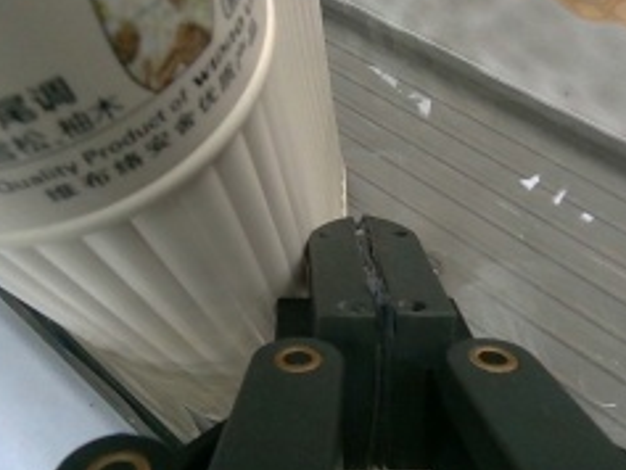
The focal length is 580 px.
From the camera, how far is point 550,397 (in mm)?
64

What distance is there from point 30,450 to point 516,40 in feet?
0.62

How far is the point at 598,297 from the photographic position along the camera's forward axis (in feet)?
0.54

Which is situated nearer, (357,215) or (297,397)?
(297,397)

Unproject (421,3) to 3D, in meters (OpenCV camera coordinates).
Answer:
(0.037, -0.080, 0.198)

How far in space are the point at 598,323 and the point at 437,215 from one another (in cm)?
5.5

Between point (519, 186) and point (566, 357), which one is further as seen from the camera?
point (519, 186)

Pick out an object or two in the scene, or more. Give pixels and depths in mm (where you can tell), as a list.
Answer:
- cream bottle [80, 85]
- bin floor [569, 260]: 169 mm

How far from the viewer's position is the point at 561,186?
180mm

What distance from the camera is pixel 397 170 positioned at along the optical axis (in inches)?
7.43

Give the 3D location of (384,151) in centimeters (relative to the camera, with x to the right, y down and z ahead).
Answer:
(2.4, -2.8, 19.2)

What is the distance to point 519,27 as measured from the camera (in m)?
0.18

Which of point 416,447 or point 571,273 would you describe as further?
point 571,273

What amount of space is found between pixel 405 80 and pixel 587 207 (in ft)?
0.25

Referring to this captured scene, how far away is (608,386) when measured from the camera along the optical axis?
0.15m

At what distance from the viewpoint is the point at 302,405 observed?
6.3 cm

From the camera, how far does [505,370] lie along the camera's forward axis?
6.9cm

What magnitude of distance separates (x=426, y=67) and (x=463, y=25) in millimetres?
20
